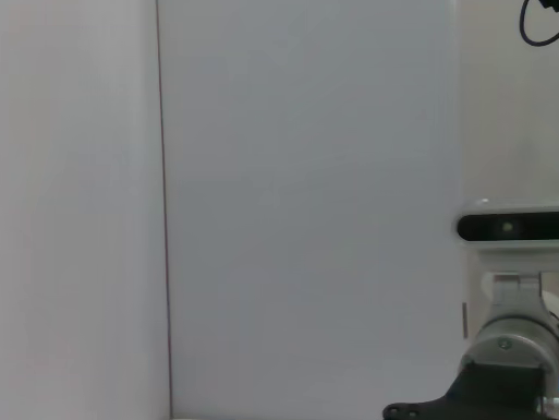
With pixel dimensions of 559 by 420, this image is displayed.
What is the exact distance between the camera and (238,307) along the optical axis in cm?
84.8

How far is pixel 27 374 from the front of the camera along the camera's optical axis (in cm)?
60.8

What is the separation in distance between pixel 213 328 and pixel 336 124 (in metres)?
0.304

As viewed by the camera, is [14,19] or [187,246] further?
[187,246]

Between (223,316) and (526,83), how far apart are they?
0.603m

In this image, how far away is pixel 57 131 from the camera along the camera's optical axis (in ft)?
2.158

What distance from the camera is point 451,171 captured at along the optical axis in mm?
772

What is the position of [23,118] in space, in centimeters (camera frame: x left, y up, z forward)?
(23.4, 8.4, 61.1)

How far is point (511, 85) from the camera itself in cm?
101.7

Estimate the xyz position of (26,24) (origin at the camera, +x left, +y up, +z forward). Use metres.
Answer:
(0.234, 0.172, 0.617)

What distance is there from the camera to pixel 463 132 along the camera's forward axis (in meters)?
0.780

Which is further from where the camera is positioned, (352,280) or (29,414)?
(352,280)

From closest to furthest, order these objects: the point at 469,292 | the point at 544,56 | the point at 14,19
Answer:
the point at 14,19 → the point at 469,292 → the point at 544,56

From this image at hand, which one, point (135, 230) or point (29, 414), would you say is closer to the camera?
point (29, 414)

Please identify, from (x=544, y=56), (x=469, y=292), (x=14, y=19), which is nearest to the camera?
(x=14, y=19)

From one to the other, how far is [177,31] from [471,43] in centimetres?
40.5

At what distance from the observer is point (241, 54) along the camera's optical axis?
837 mm

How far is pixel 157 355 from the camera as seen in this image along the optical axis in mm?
836

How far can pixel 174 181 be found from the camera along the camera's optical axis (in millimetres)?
865

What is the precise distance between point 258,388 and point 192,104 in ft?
1.226

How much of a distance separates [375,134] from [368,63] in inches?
3.36

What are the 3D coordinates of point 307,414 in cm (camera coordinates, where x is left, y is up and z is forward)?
(-3.5, -25.3, 83.1)

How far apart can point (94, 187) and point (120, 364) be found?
0.672 feet
